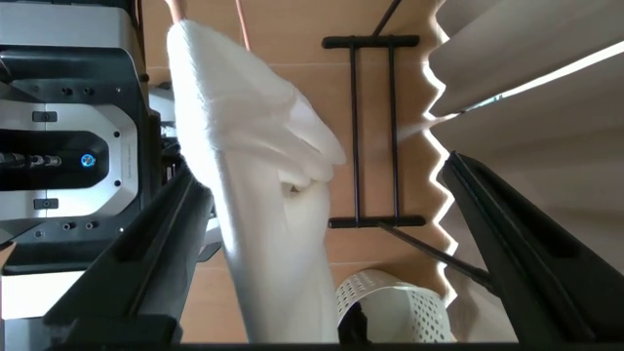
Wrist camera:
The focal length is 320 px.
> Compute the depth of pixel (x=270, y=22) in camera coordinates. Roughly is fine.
approx. 1.26 metres
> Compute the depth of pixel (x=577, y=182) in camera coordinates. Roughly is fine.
approx. 0.64 metres
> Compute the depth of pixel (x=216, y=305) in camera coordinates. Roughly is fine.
approx. 1.24 metres
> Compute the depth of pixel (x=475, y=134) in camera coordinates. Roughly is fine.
approx. 1.03 metres
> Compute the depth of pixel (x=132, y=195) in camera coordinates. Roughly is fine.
approx. 0.40 metres
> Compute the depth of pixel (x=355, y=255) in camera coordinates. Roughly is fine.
approx. 1.26 metres
